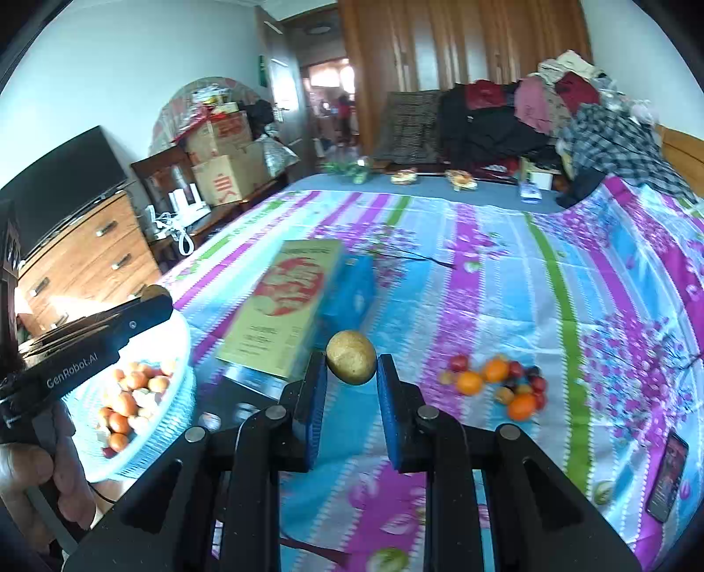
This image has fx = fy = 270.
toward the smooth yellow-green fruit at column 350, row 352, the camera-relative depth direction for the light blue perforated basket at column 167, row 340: closer
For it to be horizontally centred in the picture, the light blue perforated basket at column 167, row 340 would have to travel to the right.
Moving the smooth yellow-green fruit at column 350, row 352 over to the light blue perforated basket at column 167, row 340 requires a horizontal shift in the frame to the left.
